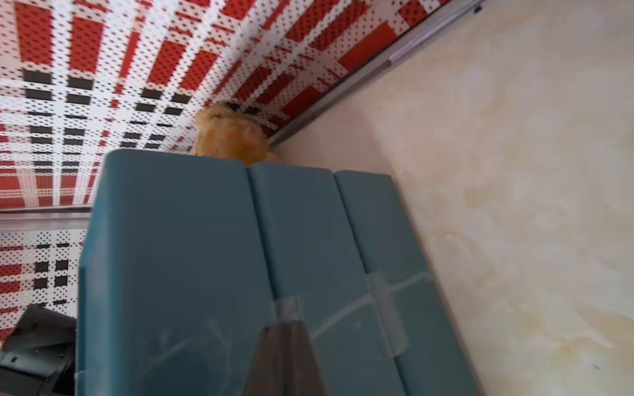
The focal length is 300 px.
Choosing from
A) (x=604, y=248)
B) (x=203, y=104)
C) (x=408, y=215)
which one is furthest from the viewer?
(x=203, y=104)

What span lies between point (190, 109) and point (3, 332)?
22.79 inches

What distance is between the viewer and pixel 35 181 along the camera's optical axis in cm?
44.2

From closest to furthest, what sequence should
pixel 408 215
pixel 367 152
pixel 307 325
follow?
pixel 307 325
pixel 408 215
pixel 367 152

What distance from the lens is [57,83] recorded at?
10.19 inches

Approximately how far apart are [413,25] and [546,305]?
0.24 metres

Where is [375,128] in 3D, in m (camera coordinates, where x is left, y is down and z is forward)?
(-0.057, -0.067, 0.308)

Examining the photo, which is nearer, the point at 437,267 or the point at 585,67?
the point at 585,67

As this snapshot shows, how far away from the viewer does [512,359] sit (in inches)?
8.78

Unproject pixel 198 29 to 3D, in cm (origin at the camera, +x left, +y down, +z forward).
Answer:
(10.5, -13.9, 24.2)

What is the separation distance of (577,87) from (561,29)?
0.04 m

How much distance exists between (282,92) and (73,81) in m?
0.22

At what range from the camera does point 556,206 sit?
20.8 centimetres

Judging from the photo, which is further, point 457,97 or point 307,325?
point 457,97

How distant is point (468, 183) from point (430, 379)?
0.428 ft

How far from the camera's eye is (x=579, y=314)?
0.20 meters

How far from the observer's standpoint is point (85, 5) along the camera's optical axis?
193mm

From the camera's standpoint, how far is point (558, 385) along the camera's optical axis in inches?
8.13

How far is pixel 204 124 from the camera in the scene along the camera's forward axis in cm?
36.3

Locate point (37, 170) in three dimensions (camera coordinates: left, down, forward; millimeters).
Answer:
(443, -40, 416)

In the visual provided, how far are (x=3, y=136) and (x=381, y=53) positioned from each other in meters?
0.46

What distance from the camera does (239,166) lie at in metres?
0.17

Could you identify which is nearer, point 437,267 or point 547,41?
point 547,41
